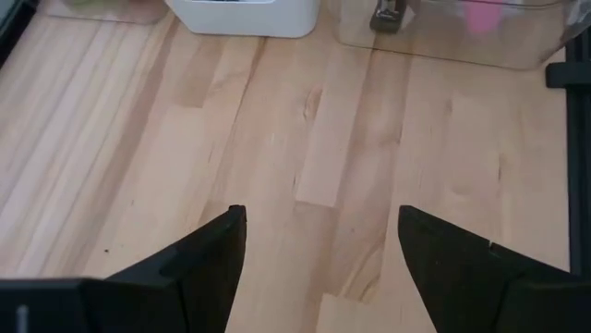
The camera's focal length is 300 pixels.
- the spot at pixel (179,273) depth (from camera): 60 mm.
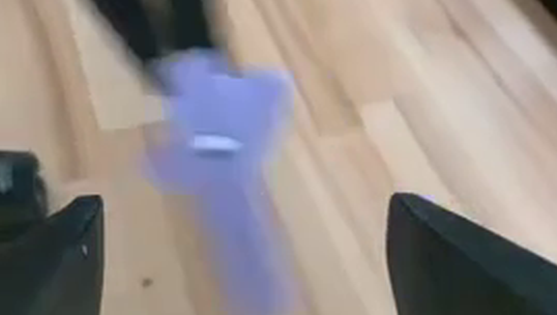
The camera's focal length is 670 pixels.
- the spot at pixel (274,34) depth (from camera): 404 mm.
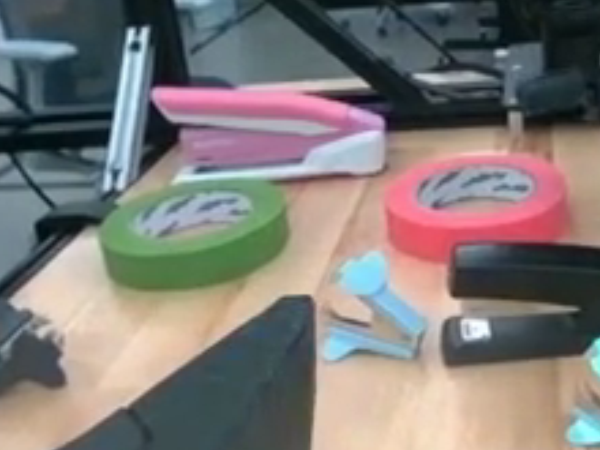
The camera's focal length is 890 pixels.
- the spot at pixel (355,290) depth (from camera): 431 mm.
